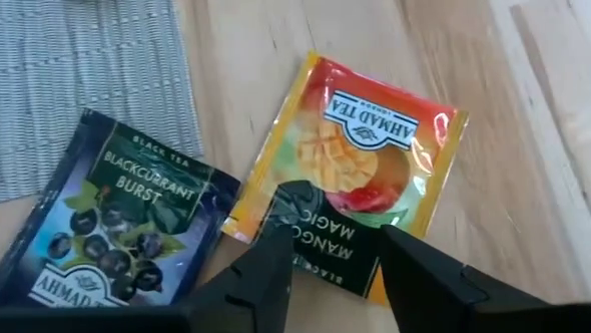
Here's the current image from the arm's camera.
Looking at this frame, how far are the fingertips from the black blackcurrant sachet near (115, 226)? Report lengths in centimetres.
8.0 centimetres
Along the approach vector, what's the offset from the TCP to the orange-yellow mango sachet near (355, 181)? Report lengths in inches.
0.6 inches
